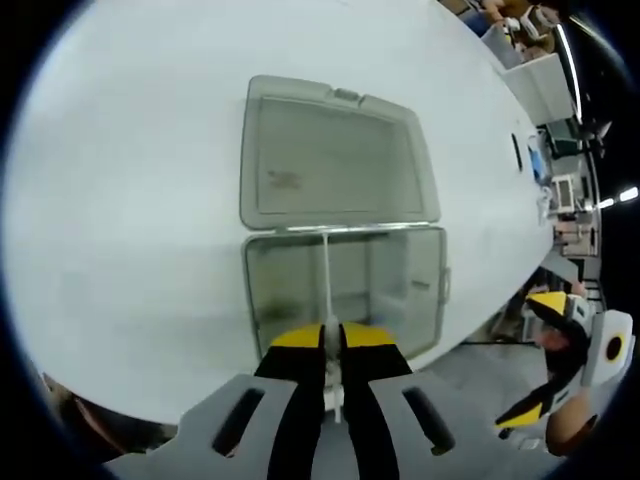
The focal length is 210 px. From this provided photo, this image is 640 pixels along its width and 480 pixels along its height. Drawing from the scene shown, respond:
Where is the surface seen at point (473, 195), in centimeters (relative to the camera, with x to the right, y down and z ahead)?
(22.5, -5.8, 27.3)

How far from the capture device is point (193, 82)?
0.413 feet

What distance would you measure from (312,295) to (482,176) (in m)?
0.340

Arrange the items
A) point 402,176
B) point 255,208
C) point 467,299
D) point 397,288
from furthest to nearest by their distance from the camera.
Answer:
point 467,299 > point 397,288 > point 402,176 > point 255,208

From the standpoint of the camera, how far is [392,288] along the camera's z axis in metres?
0.203

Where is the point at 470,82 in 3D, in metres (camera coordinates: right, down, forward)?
(0.333, -0.354, 0.322)

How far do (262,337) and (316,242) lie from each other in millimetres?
91

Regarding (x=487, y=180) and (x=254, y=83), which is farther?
(x=487, y=180)

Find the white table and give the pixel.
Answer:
(120,200)

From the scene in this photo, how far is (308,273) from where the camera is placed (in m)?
0.170

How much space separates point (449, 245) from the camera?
0.243m

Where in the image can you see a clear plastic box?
[262,290]

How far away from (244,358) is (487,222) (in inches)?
15.52

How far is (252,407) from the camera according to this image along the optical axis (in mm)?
45

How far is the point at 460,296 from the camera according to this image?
0.259 metres

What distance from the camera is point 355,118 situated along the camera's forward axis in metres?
0.170

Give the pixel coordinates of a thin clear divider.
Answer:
[327, 270]

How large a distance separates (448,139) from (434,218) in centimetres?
16.2

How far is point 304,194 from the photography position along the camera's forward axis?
142 mm

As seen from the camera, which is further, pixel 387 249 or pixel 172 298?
pixel 387 249
